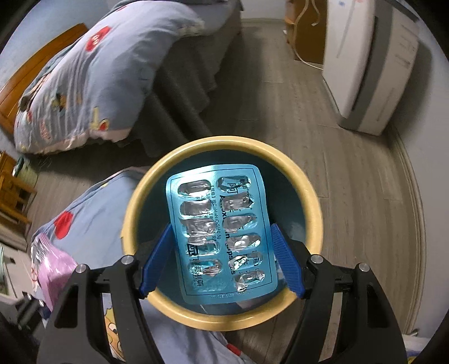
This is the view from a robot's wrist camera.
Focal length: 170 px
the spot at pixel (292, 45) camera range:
81.8 cm
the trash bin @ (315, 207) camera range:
17.8 cm
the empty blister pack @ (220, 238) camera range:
10.5 cm
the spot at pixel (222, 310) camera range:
16.0 cm
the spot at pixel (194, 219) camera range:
10.9 cm
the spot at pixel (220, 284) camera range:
9.9 cm
